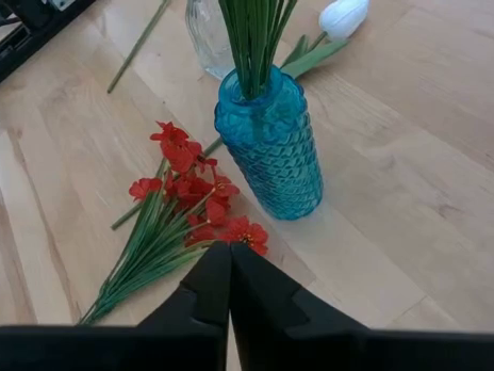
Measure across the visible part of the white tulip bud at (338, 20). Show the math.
Real span ~ 4.0 cm
Opposite edges: (319, 20), (363, 20)
Span in the image = 363 - 319 = 44 px
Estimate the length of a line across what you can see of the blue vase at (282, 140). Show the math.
Real span ~ 5.1 cm
Opposite edges: (229, 151), (312, 135)
Span in the image = sqrt((312 - 229)**2 + (151 - 135)**2) = 85 px
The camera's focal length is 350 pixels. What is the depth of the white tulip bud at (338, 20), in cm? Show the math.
Distance from the camera = focal length * real span / span in the image = 350 * 4.0 / 44 = 31.8 cm
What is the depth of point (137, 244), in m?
0.31
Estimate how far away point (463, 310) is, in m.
0.21
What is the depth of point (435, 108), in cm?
27.6
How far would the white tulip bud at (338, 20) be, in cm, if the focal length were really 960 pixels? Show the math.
Distance from the camera = focal length * real span / span in the image = 960 * 4.0 / 44 = 87.3 cm
